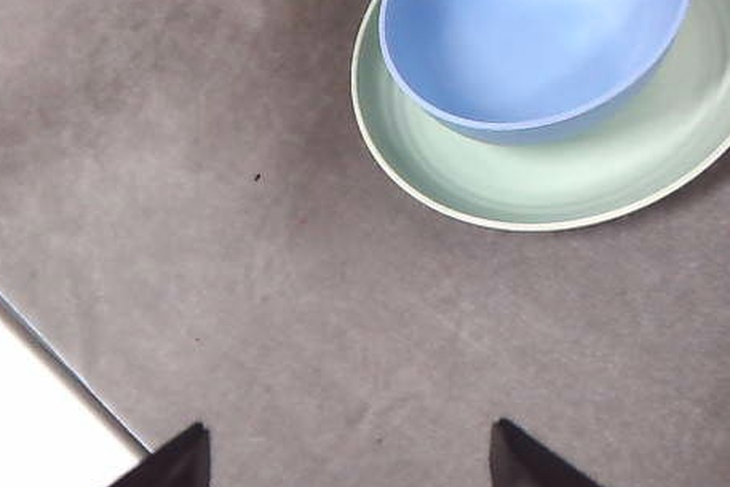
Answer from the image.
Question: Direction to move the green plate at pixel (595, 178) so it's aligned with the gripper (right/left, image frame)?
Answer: left

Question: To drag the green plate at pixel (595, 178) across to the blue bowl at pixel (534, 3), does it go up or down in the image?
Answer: up

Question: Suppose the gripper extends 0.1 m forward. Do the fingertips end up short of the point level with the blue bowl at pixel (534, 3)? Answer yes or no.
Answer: yes

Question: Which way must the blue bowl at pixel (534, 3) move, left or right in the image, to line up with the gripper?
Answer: left

